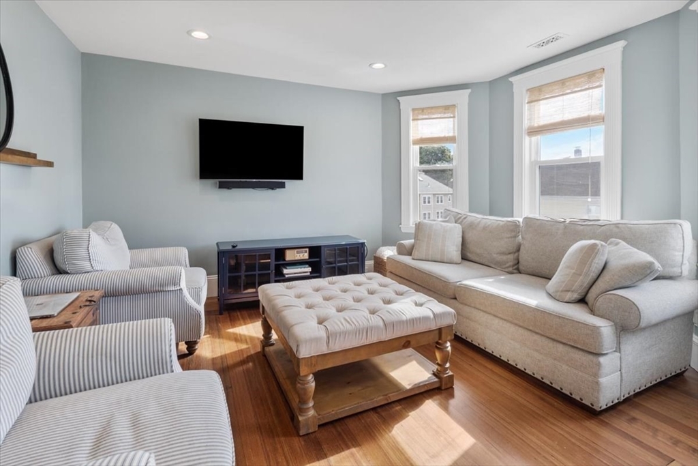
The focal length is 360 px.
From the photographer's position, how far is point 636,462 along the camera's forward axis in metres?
1.47

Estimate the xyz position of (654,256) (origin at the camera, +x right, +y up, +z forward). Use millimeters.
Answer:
(1836, -143, 2146)

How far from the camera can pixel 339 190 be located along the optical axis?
430 centimetres

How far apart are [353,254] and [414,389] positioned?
202 centimetres

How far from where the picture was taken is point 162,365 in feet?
4.17

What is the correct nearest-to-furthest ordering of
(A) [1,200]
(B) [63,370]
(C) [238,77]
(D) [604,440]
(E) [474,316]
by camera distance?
(B) [63,370], (D) [604,440], (A) [1,200], (E) [474,316], (C) [238,77]

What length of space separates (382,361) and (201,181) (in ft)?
8.43

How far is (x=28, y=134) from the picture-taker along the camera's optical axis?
7.34 ft

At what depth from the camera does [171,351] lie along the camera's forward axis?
1.29 metres

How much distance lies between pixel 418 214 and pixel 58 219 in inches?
138

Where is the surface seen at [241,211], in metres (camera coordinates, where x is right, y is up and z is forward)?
(-1.15, 0.23, 3.81)

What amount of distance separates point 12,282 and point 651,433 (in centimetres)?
261

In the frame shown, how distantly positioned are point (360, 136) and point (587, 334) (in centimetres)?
329

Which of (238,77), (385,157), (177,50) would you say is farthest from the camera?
(385,157)

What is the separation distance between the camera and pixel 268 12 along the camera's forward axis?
97.3 inches

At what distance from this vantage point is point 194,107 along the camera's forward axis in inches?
140

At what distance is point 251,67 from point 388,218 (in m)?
2.31

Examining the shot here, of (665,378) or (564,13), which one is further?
(564,13)

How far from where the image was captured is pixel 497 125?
3.96m

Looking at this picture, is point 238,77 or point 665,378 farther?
point 238,77

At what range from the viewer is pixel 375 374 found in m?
2.12

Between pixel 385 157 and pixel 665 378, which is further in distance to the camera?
pixel 385 157

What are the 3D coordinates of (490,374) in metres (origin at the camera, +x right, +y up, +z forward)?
(0.87, -0.87, 2.19)
